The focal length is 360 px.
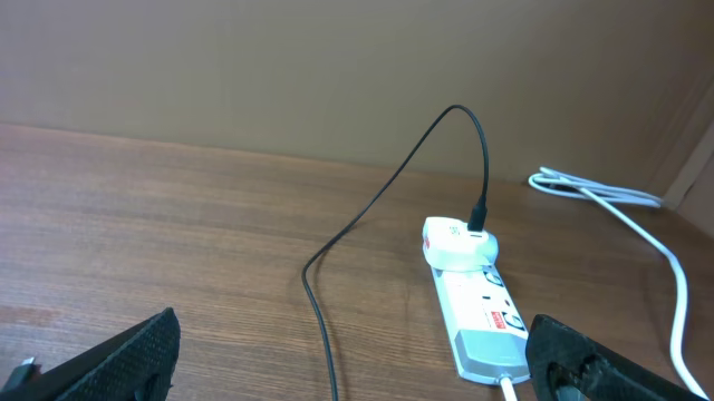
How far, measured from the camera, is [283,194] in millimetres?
503

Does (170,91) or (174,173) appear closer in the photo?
(174,173)

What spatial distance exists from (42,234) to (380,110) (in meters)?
0.459

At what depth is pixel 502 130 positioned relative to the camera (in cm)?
59.1

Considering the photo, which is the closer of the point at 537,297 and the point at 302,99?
the point at 537,297

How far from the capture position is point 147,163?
1.766 ft

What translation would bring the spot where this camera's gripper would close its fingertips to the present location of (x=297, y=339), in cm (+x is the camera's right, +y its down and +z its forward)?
(-4.5, 7.9, 20.0)

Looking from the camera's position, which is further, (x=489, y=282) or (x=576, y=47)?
(x=576, y=47)

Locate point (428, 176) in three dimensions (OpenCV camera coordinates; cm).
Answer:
(12.6, -3.9, 60.5)

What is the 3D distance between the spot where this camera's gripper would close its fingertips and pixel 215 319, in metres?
0.247

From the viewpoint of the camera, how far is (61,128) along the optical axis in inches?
24.11

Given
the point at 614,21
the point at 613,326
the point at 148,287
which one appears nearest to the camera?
the point at 148,287

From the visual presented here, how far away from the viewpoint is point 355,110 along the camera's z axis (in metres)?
0.583

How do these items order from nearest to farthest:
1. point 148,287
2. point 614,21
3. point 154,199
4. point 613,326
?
point 148,287, point 613,326, point 154,199, point 614,21

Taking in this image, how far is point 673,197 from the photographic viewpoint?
605 mm

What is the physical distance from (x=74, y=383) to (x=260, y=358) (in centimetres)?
23.4

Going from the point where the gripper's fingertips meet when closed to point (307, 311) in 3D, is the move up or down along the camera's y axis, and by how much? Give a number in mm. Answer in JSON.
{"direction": "down", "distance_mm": 65}

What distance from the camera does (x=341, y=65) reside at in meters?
0.549

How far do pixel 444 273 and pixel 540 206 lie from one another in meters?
0.292

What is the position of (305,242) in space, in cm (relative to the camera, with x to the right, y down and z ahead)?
(-5.5, 4.8, 41.2)

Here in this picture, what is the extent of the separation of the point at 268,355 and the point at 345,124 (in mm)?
402

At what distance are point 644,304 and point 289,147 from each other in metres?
0.519

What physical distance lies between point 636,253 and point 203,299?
20.62 inches

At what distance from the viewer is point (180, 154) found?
1.895 feet

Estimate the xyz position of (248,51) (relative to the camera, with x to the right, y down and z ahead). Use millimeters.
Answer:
(-159, -224, 544)

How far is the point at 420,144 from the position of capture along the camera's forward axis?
1.957ft

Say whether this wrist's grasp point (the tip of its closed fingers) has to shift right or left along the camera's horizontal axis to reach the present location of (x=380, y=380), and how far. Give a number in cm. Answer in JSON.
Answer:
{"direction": "right", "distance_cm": 2.1}
